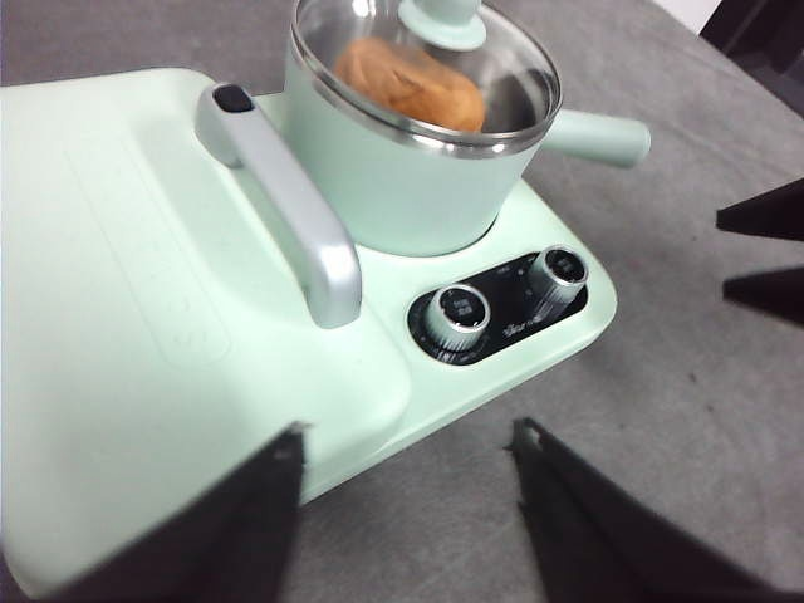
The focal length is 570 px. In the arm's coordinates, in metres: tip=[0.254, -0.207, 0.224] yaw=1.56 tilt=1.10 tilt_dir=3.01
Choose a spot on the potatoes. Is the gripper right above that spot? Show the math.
Potatoes: pixel (412, 83)
Going straight down, the gripper lands: below the image
Gap right in the image ≈ 0.010 m
Gap up in the image ≈ 0.240 m
Image right, in the arm's axes = (cos(yaw), sin(yaw)) = (cos(1.56), sin(1.56)) = (0.011, 1.000)
Image up, in the arm's axes = (-sin(yaw), cos(yaw)) = (-1.000, 0.011)
Move = gap right × image right + gap up × image up = 0.010 × (0.011, 1.000) + 0.240 × (-1.000, 0.011) = (-0.240, 0.013) m
Target = tip + move = (0.254, -0.207) + (-0.240, 0.013) = (0.014, -0.194) m
Distance to move = √((-0.240)² + 0.013²) = 0.240 m
Lined up (within 0.02 m)? 0.240 ≥ 0.02, so no
